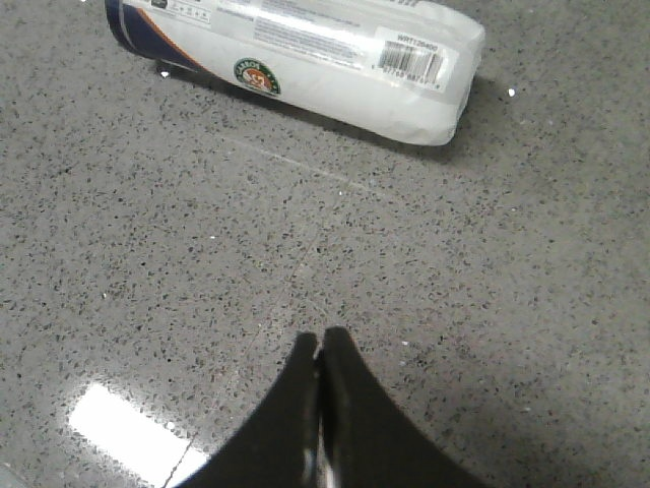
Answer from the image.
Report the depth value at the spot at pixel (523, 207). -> About 11.5 inches.
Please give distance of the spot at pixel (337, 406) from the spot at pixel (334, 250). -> Looks like 8.1 inches.
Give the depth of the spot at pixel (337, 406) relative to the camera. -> About 3.3 inches from the camera.
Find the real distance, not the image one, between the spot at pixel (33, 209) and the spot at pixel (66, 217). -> Somewhere around 0.9 inches.
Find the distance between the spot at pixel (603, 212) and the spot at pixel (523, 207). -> roughly 1.8 inches
